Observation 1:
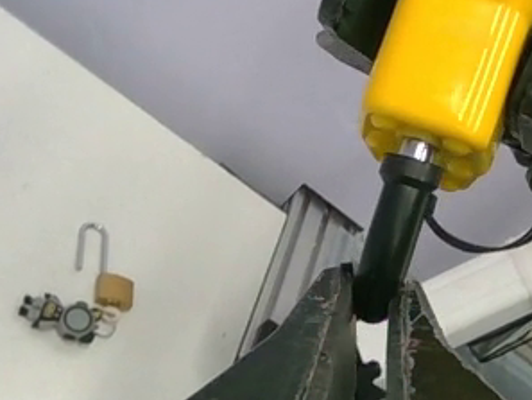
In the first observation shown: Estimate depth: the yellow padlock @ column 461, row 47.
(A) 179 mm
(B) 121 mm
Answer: B
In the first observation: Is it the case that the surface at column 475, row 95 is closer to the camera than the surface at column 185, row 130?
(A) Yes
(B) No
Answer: A
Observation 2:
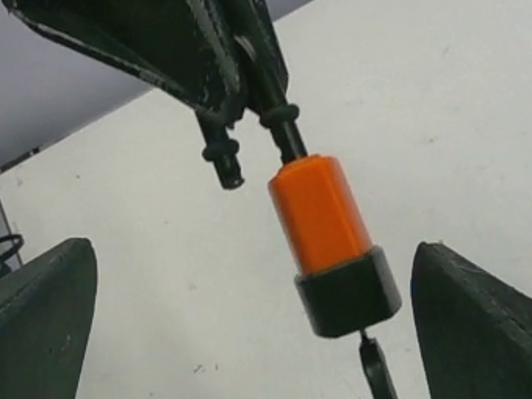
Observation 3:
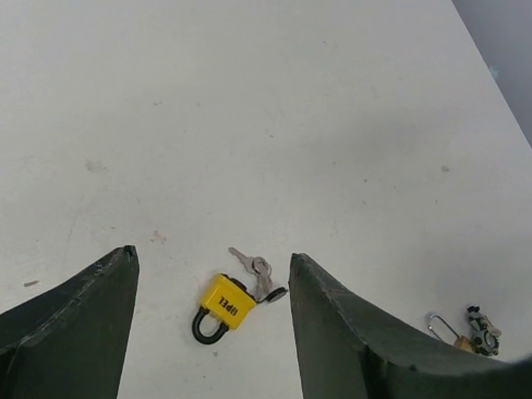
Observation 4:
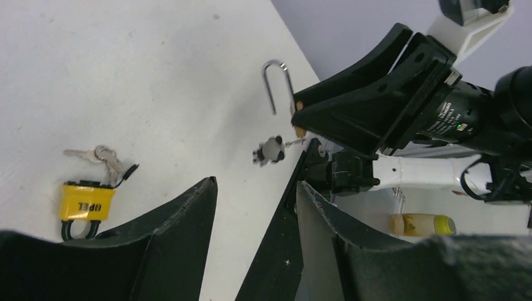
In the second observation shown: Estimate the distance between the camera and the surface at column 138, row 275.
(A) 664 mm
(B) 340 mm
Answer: A
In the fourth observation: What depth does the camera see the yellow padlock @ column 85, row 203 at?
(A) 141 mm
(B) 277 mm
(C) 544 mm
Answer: B
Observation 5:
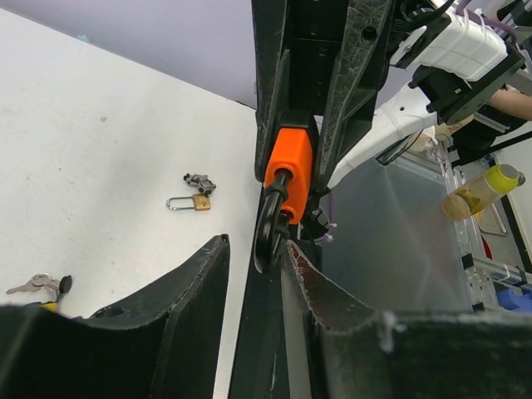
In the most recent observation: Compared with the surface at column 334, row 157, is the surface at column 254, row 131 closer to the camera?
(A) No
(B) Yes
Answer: A
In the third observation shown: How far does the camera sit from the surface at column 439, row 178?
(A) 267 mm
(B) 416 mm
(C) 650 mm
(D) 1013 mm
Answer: C
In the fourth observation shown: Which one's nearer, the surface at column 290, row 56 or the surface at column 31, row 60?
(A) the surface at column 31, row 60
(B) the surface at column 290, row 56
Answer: A
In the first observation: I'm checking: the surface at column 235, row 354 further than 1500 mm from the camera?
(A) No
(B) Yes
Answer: A
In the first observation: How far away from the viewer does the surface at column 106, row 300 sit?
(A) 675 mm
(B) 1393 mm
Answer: A
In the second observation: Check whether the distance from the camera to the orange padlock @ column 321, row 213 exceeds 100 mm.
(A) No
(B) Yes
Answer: B
